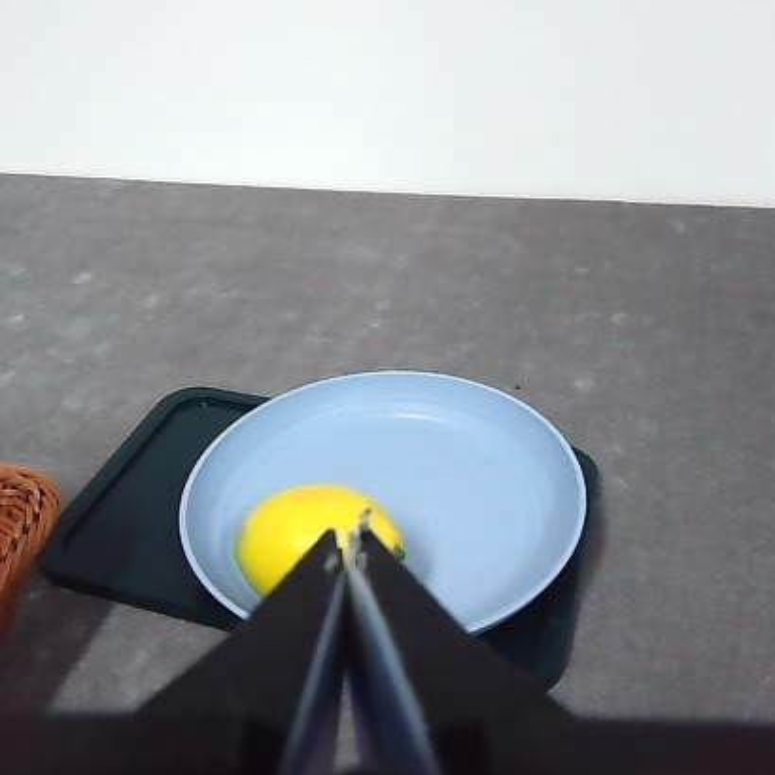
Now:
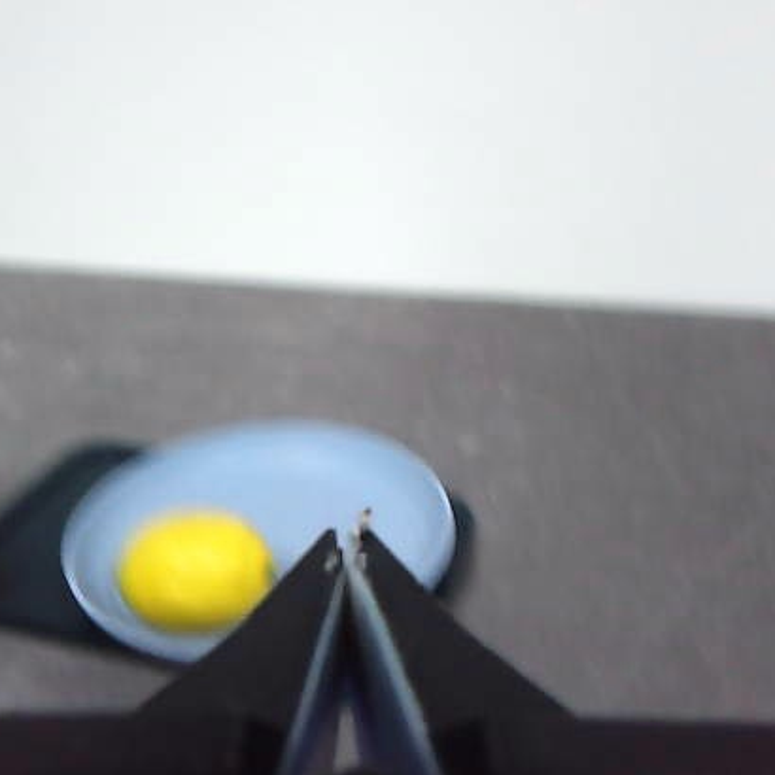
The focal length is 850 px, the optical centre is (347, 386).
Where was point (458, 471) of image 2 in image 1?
[576, 418]
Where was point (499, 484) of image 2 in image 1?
[622, 431]
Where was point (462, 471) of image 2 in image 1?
[580, 418]
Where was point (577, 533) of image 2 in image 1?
[713, 489]
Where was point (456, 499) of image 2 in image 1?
[579, 452]
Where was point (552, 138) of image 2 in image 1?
[668, 22]
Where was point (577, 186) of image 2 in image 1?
[693, 76]
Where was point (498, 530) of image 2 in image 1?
[625, 486]
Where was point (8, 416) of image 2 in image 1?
[96, 360]
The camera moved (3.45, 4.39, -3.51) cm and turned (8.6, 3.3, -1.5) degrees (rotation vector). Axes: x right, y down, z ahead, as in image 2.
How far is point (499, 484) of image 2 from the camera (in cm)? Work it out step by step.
Match in image 1: (622, 431)
Lens distortion: small
With the camera's turn undone = (622, 431) rotated by (-8.6, -3.3, 1.5) degrees = (571, 566)
Shift in y = 566 − 484 = 82 px
Pixels from centre = 566 − 386 = 180 px
Depth = (focal length × move down − pixels from centre × move ahead) / shift = (850 × 4.39 − 180 × (-3.51)) / 82 = (3731.5 − (-631.8)) / 82 = 4363.3 / 82 = 53.2 cm
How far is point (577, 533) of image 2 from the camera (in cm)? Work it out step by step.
Match in image 1: (713, 489)
Lens distortion: small
With the camera's turn undone = (713, 489) rotated by (-8.6, -3.3, 1.5) degrees = (662, 627)
Shift in y = 627 − 533 = 94 px
Pixels from centre = 627 − 386 = 241 px
Depth = (focal length × move down − pixels from centre × move ahead) / shift = (850 × 4.39 − 241 × (-3.51)) / 94 = (3731.5 − (-845.91)) / 94 = 4577.41 / 94 = 48.7 cm
